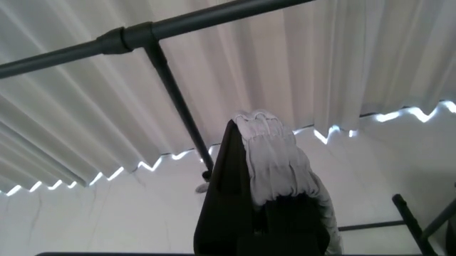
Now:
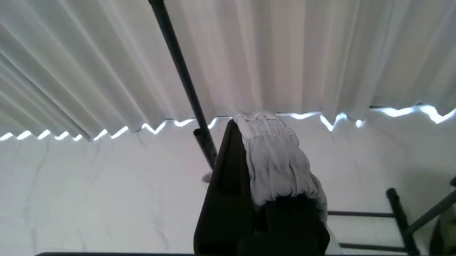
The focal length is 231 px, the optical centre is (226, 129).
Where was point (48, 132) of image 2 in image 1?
[40, 184]
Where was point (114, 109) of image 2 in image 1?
[108, 151]
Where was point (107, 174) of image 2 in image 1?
[108, 220]
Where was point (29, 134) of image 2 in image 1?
[20, 188]
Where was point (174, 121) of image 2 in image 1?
[171, 155]
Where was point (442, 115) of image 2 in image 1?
[428, 114]
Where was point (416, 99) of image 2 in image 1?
[400, 102]
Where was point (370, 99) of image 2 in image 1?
[359, 109]
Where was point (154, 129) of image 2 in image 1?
[151, 166]
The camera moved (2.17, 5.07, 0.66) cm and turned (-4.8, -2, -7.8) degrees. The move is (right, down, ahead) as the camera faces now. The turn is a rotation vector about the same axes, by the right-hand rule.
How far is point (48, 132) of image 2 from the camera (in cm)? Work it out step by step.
In image 1: (40, 184)
Lens distortion: small
With the camera's turn undone = (40, 184) rotated by (4.8, 2, 7.8) degrees = (51, 139)
Parallax in y = 139 - 132 = 7 px, too small to triangulate
Estimated depth ≈ 188.7 cm
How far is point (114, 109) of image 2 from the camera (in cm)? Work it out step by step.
In image 1: (108, 151)
Lens distortion: small
With the camera's turn undone = (108, 151) rotated by (4.8, 2, 7.8) degrees = (118, 116)
Parallax in y = 116 - 109 = 7 px, too small to triangulate
Estimated depth ≈ 154.5 cm
